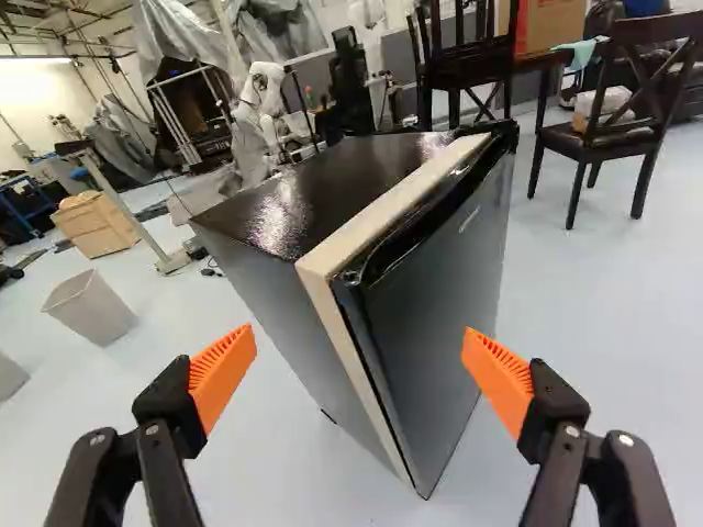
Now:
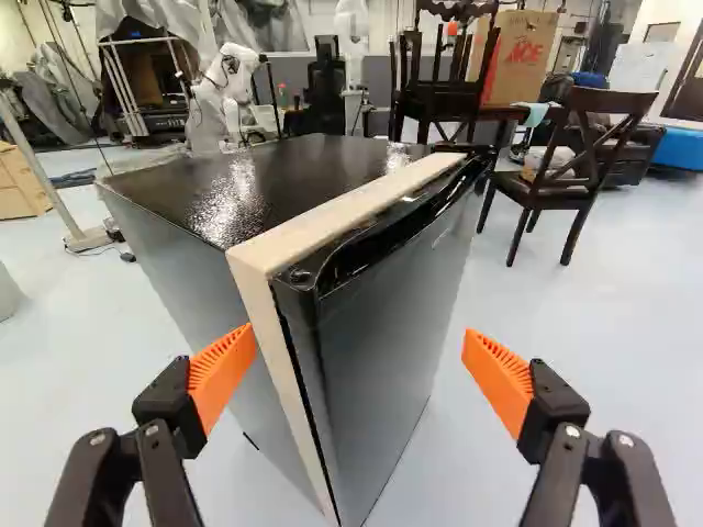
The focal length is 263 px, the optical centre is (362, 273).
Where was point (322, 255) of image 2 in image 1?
[364, 255]
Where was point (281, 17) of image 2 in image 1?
[297, 19]
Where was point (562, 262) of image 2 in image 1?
[633, 215]
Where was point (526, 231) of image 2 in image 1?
[587, 187]
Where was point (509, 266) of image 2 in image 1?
[568, 229]
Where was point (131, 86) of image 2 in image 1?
[180, 120]
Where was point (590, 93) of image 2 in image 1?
[637, 25]
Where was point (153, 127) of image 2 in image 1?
[204, 153]
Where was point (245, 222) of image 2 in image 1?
[302, 235]
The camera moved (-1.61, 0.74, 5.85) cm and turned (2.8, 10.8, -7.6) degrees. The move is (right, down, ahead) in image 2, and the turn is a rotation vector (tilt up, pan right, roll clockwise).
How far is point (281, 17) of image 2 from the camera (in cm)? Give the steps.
Match in image 1: (297, 19)
Lens distortion: small
With the camera's turn undone = (297, 19) rotated by (-2.8, -10.8, 7.6) degrees = (281, 21)
Disparity in y = 21 - 17 = 4 px, too small to triangulate
Depth by eye ≈ 288.5 cm
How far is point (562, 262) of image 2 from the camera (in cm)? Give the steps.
Match in image 1: (633, 215)
Lens distortion: too large to triangulate
Depth by eye ≈ 157.2 cm
